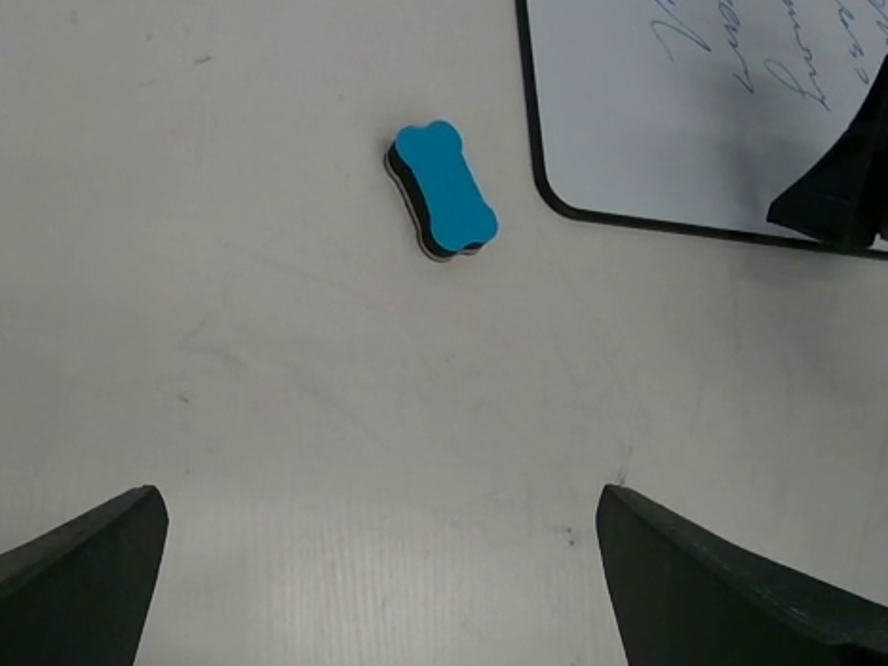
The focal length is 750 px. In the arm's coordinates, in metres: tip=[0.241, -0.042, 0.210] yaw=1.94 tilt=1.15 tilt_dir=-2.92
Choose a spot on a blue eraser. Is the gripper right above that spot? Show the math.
Blue eraser: pixel (426, 162)
Where the gripper would land: (246, 555)
Error right in the image ≈ 0.084 m
Error up in the image ≈ 0.209 m
Image right, in the arm's axes = (cos(yaw), sin(yaw)) = (cos(1.94), sin(1.94)) = (-0.361, 0.933)
Image up, in the arm's axes = (-sin(yaw), cos(yaw)) = (-0.933, -0.361)
Move = error right × image right + error up × image up = 0.084 × (-0.361, 0.933) + 0.209 × (-0.933, -0.361) = (-0.225, 0.003) m
Goal = tip + move = (0.241, -0.042) + (-0.225, 0.003) = (0.016, -0.039) m
Length of the move = √((-0.225)² + 0.003²) = 0.225 m
Lined up (within 0.02 m)? 0.225 ≥ 0.02, so no
